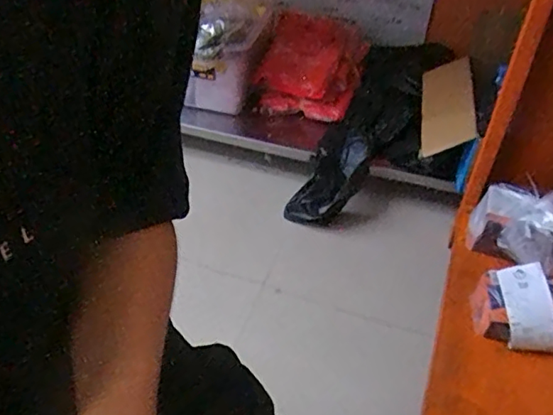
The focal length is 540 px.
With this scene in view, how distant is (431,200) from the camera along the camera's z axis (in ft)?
4.418

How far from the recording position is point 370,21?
1811mm

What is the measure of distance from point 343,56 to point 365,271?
24.54 inches

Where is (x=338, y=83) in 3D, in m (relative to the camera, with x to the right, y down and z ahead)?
(0.173, -0.346, 1.510)

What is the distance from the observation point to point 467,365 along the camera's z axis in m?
0.986

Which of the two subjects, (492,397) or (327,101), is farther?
(327,101)

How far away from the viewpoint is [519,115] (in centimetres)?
112.8

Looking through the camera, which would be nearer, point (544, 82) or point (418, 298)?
point (544, 82)

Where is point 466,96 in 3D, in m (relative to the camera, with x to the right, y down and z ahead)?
(0.471, -0.275, 1.340)

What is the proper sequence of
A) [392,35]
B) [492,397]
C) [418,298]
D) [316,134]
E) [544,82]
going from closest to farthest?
1. [492,397]
2. [544,82]
3. [418,298]
4. [316,134]
5. [392,35]

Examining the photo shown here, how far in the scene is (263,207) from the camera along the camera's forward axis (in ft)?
4.703

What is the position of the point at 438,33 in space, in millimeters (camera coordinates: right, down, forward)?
(466, -499, 1556)

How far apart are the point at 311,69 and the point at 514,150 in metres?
0.612

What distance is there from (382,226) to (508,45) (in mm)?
517

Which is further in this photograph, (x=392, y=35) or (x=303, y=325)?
(x=392, y=35)

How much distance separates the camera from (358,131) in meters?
1.428

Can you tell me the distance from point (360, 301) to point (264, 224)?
0.315m

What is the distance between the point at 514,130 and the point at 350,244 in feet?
1.543

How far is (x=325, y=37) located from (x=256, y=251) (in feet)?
2.173

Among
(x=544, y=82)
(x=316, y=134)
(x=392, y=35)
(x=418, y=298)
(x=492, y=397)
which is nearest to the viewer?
(x=492, y=397)

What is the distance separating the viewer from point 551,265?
1.006 meters

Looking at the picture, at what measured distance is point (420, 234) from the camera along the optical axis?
52.96 inches

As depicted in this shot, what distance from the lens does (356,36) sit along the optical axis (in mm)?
1601
